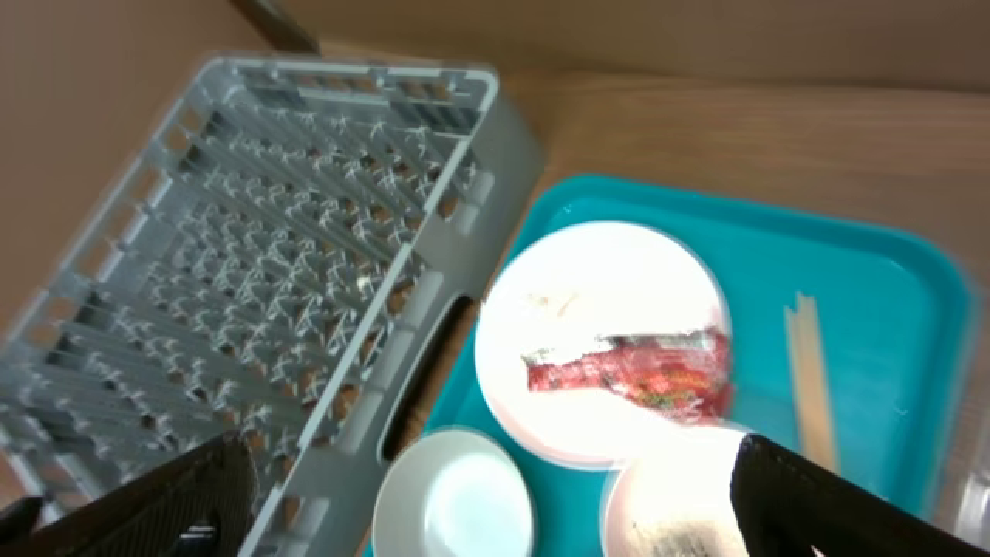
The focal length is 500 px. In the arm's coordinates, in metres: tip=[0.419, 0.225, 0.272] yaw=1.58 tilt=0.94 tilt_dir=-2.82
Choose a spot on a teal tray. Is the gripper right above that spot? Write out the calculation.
Teal tray: pixel (888, 288)
Going straight down, the gripper lands at: (654, 500)
Gap right in the picture: about 0.161 m
Gap up in the picture: about 0.124 m
Picture right, in the arm's axes = (cos(yaw), sin(yaw)) = (cos(1.58), sin(1.58)) = (-0.009, 1.000)
Picture up, in the arm's axes = (-sin(yaw), cos(yaw)) = (-1.000, -0.009)
Move = gap right * picture right + gap up * picture up = 0.161 * (-0.009, 1.000) + 0.124 * (-1.000, -0.009) = (-0.125, 0.160) m
New position = tip + move = (0.419, 0.225) + (-0.125, 0.160) = (0.294, 0.385) m
Length of the move = sqrt((-0.125)^2 + 0.160^2) = 0.203 m
Lined up (within 0.02 m)? 0.203 >= 0.02, so no
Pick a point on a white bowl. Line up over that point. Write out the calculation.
White bowl: pixel (452, 505)
Going straight down, the gripper lands at: (654, 500)
Gap right in the picture: about -0.150 m
Gap up in the picture: about -0.003 m
Picture right, in the arm's axes = (cos(yaw), sin(yaw)) = (cos(1.58), sin(1.58)) = (-0.009, 1.000)
Picture up, in the arm's axes = (-sin(yaw), cos(yaw)) = (-1.000, -0.009)
Move = gap right * picture right + gap up * picture up = -0.150 * (-0.009, 1.000) + (-0.003) * (-1.000, -0.009) = (0.004, -0.150) m
New position = tip + move = (0.419, 0.225) + (0.004, -0.150) = (0.423, 0.075) m
Length of the move = sqrt(0.004^2 + (-0.150)^2) = 0.150 m
Lined up before the move (within 0.02 m)? 0.150 >= 0.02, so no
